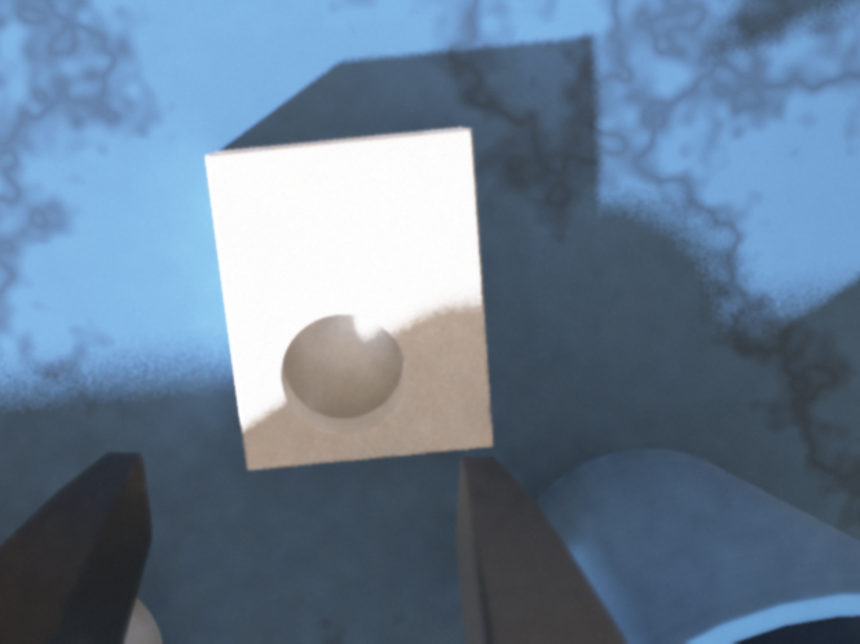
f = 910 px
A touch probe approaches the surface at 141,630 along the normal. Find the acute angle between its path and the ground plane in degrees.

10

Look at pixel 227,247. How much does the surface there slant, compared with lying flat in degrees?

2

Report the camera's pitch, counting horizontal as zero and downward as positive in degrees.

76

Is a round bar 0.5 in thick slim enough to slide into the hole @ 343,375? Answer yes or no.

yes

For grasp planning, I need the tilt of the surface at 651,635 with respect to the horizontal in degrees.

81

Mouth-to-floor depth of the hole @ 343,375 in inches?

0.4

